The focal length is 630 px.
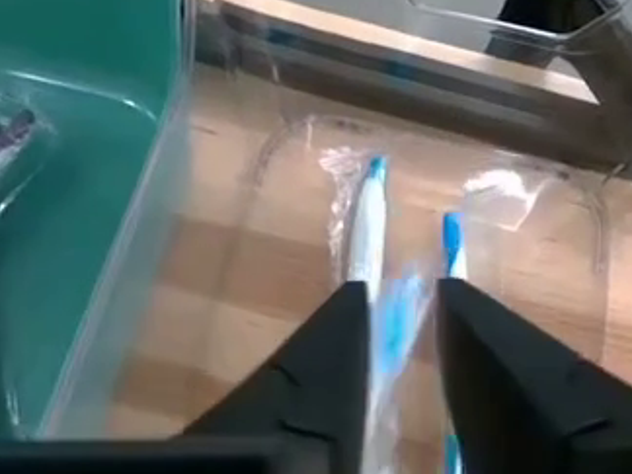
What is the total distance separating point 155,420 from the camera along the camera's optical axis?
0.22 meters

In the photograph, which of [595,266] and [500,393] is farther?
[595,266]

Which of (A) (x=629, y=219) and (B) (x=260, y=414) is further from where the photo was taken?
(A) (x=629, y=219)

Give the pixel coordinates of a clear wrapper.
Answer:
(379, 311)

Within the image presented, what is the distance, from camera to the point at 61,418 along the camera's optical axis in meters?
0.21

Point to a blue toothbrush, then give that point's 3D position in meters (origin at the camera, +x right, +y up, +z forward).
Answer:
(371,250), at (0.021, -0.005, 0.233)

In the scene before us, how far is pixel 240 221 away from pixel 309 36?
8.1 centimetres

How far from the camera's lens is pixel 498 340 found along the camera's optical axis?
79 millimetres

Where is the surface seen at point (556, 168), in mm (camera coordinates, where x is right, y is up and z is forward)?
(96, 27, 244)

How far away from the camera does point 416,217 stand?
244mm

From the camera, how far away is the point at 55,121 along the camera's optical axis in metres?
0.25

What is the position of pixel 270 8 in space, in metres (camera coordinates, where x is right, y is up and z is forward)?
(-0.019, 0.095, 0.257)

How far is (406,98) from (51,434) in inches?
6.91

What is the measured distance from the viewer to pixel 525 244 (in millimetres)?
237

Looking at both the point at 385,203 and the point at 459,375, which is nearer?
the point at 459,375

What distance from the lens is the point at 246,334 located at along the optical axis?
23.3 centimetres

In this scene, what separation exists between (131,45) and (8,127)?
54 millimetres

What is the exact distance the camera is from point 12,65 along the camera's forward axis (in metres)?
0.27

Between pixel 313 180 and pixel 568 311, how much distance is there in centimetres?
10.9
